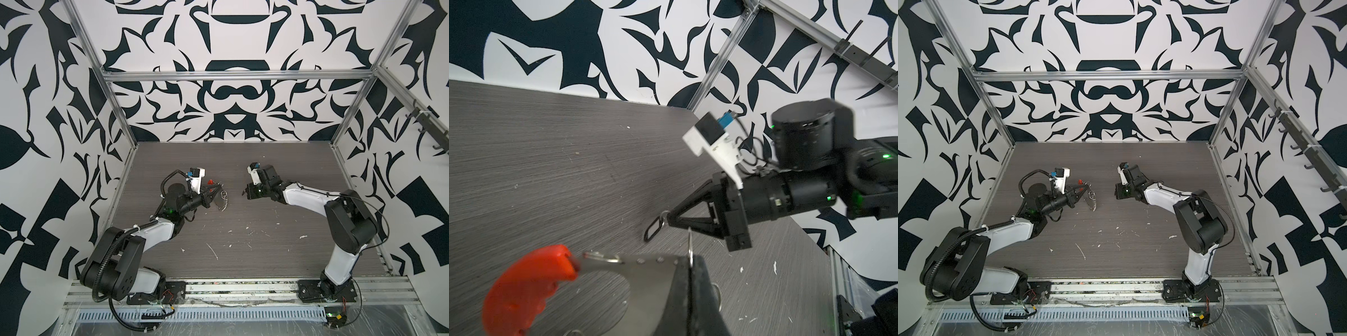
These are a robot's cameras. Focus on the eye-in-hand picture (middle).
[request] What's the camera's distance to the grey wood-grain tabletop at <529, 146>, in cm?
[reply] 31.0 centimeters.
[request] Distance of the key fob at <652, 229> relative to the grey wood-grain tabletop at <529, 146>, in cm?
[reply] 22.6 centimeters.
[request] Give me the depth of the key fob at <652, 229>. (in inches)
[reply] 12.5 inches.
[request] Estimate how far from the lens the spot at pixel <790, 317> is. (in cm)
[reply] 33.9 centimeters.
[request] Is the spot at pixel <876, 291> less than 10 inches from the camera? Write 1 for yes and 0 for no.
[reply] 0
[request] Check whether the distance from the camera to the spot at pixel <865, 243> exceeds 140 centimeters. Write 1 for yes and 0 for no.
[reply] 0
